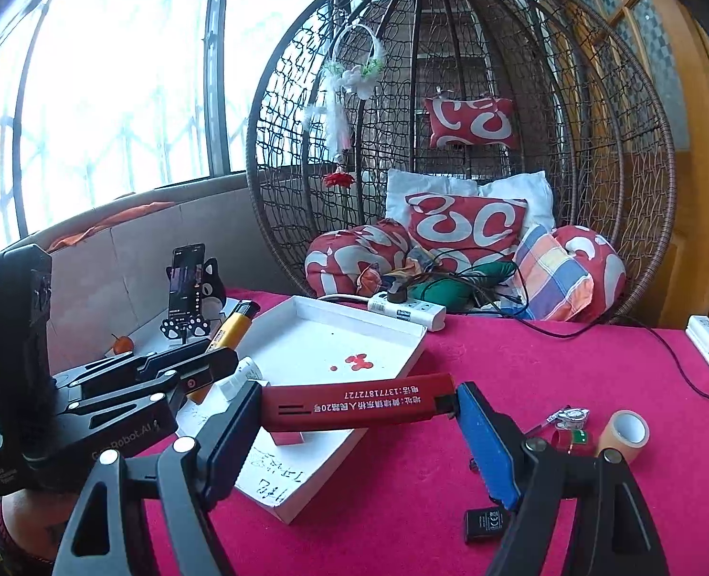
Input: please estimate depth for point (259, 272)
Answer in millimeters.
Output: I'd say 886 millimeters.
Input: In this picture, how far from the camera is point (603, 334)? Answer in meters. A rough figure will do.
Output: Estimated at 0.35 meters.
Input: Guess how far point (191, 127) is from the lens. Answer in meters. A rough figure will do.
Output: Roughly 0.78 meters from the viewpoint.
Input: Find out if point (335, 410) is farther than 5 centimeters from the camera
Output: Yes.
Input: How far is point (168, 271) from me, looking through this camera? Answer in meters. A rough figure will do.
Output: 0.50 meters.
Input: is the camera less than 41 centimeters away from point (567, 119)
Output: No.
